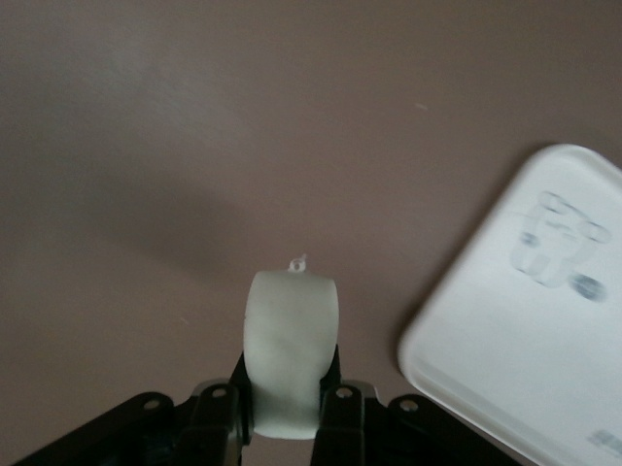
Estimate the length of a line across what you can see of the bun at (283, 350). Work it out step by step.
Real size ≈ 3.4 cm
Edges: (243, 348), (335, 354)
Size in pixels = √((335 − 243)² + (354 − 348)²) = 92 px
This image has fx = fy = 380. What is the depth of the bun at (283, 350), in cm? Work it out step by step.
Depth = focal length × real size ÷ size in pixels = 380 × 3.4 ÷ 92 = 14.0 cm
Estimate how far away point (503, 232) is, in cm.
29.0
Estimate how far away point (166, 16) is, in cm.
26.8
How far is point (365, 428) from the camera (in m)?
0.106
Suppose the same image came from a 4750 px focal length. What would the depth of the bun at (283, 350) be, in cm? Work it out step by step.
Depth = focal length × real size ÷ size in pixels = 4750 × 3.4 ÷ 92 = 175.5 cm
